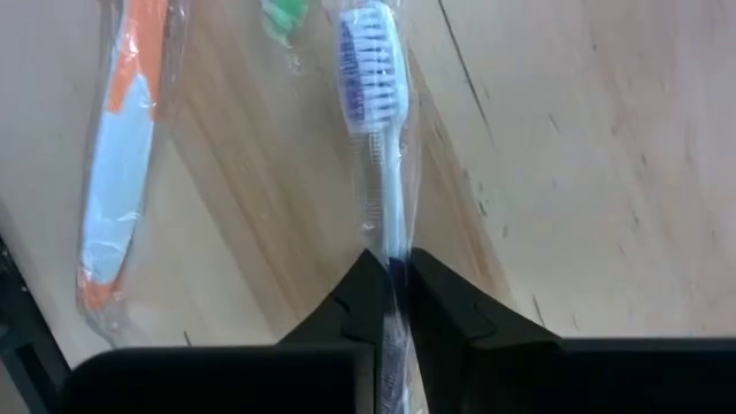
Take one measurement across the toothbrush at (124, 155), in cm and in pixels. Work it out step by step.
Actual size ≈ 1.3 cm
Edge pixels: (93, 150), (149, 160)
Size in the image = sqrt((149 - 93)^2 + (160 - 150)^2) = 57 px
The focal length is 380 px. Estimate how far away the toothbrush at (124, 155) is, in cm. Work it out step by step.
Distance = focal length * actual size / size in the image = 380 * 1.3 / 57 = 8.7 cm
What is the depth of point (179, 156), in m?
0.094
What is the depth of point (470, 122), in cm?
9.0
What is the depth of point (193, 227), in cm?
9.6
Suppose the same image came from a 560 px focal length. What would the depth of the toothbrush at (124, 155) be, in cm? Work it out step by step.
Distance = focal length * actual size / size in the image = 560 * 1.3 / 57 = 12.8 cm
